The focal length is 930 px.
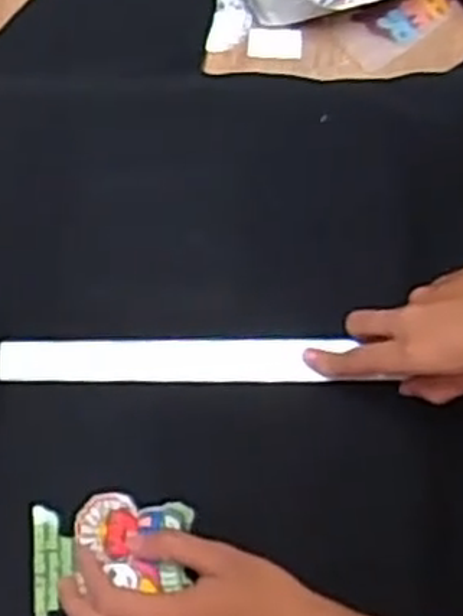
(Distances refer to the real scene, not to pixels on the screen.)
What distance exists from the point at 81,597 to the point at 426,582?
30.1 cm

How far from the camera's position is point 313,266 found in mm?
650

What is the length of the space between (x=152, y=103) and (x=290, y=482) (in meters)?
0.33

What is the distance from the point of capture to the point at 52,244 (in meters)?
0.64

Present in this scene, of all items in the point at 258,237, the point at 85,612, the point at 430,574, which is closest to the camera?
the point at 85,612

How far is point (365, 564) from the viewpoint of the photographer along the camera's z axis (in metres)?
0.78

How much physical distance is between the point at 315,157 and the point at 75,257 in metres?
0.18

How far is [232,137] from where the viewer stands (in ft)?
2.15

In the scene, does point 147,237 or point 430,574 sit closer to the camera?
point 147,237

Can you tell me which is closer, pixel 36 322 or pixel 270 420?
pixel 36 322

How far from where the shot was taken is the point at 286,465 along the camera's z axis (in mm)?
782

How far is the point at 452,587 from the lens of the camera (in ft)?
2.51

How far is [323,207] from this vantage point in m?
0.66

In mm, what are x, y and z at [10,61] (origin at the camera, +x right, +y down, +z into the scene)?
(-186, -207, 763)

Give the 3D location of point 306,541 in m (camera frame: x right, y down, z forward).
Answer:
(0.060, 0.187, 0.778)

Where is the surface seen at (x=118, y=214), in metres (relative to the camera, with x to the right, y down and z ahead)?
(-0.078, -0.065, 0.641)

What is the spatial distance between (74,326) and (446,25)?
41.8 centimetres

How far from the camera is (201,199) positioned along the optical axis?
0.65m

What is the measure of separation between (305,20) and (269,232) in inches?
9.15

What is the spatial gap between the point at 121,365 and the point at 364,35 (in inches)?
14.25

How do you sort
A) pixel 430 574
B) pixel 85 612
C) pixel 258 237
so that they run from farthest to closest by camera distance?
pixel 430 574 > pixel 258 237 > pixel 85 612

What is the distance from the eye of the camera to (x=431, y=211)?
2.152ft
